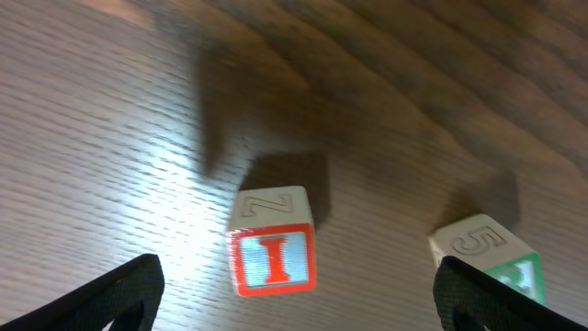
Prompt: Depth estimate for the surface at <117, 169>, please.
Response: 4.8 in

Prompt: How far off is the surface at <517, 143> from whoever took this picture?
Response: 5.1 in

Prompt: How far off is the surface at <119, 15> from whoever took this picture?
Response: 4.0 in

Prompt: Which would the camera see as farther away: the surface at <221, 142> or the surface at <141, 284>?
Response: The surface at <221, 142>

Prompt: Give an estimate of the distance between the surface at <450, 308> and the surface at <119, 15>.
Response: 5.6 in

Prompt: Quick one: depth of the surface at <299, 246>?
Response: 4.1 in

